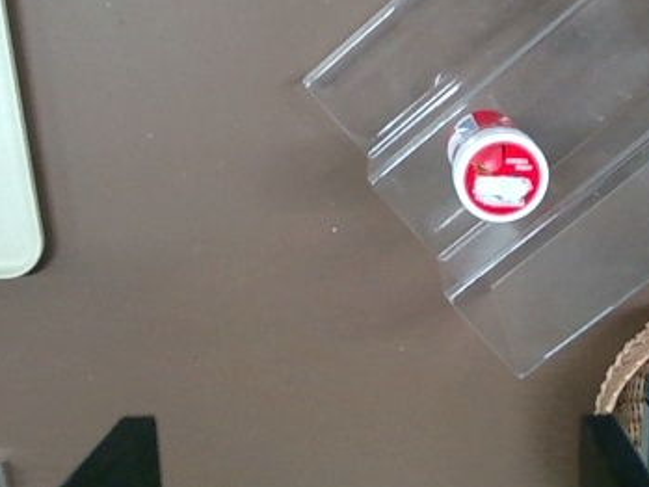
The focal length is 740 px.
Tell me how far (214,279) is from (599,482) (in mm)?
532

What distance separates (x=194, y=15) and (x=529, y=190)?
0.31m

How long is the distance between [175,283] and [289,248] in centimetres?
10.1

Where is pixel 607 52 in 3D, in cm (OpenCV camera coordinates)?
(21.8, -14.7, 53.9)

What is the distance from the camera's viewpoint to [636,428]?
0.64 metres

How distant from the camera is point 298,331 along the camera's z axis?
2.128 feet

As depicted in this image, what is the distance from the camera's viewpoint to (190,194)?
61.3 cm

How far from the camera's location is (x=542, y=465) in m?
0.67

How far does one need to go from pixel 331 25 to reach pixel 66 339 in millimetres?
351

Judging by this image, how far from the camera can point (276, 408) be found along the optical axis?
2.223ft

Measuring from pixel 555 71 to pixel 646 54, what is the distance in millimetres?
72

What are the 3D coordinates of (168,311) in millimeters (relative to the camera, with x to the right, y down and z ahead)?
(-129, 56, 653)

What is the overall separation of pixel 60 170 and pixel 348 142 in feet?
0.75

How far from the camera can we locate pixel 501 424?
663 millimetres

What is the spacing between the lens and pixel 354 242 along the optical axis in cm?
61.4

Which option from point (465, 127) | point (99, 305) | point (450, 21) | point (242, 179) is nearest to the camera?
point (465, 127)

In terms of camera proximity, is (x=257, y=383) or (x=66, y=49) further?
(x=257, y=383)

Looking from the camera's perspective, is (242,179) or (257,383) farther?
(257,383)

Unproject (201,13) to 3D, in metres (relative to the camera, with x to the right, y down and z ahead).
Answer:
(-0.093, -0.174, 0.559)

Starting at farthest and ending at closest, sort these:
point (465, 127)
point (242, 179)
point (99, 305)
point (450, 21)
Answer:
point (99, 305)
point (242, 179)
point (450, 21)
point (465, 127)

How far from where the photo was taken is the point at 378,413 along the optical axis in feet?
2.20

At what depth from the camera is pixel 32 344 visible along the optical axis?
67.9cm
